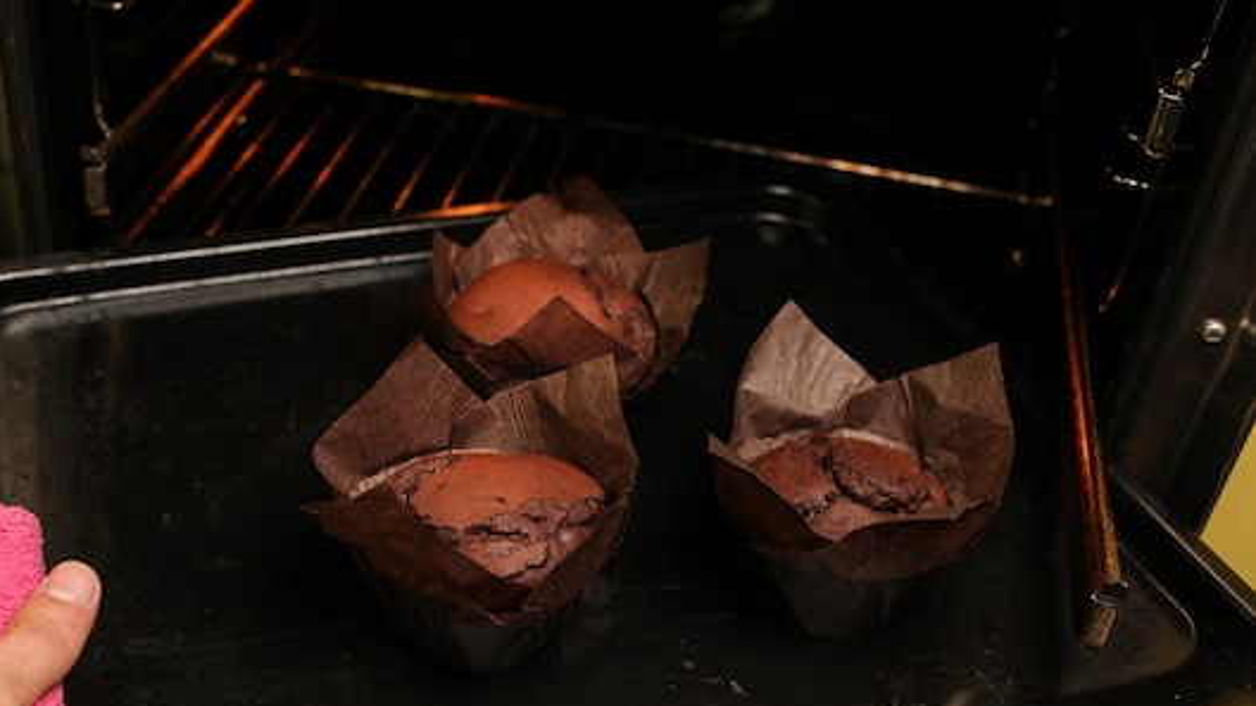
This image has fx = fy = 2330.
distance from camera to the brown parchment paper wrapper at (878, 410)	891 millimeters
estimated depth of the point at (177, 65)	1089 millimeters
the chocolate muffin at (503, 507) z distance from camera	806 millimeters
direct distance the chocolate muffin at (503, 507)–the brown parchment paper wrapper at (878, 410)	171 millimeters
